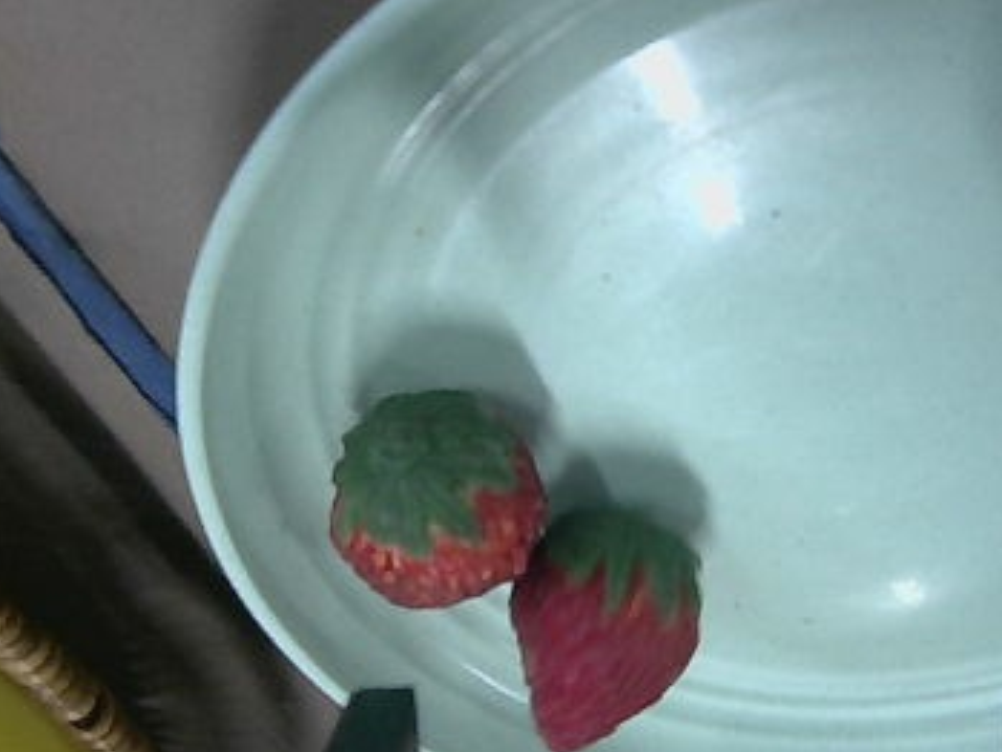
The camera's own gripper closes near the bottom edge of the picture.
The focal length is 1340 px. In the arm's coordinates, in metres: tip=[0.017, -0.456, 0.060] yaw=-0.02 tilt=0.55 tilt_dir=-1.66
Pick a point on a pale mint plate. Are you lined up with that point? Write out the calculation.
Pale mint plate: pixel (963, 196)
Where the gripper would land: (714, 403)
Offset right in the picture ≈ 0.031 m
Offset up in the picture ≈ 0.038 m
Picture right, in the arm's axes = (cos(yaw), sin(yaw)) = (cos(-0.02), sin(-0.02)) = (1.000, -0.020)
Picture up, in the arm's axes = (-sin(yaw), cos(yaw)) = (0.020, 1.000)
Move = offset right × picture right + offset up × picture up = 0.031 × (1.000, -0.020) + 0.038 × (0.020, 1.000) = (0.032, 0.037) m
New position = tip + move = (0.017, -0.456) + (0.032, 0.037) = (0.049, -0.419) m
Length of the move = √(0.032² + 0.037²) = 0.049 m
Lined up (within 0.02 m)? 0.049 ≥ 0.02, so no
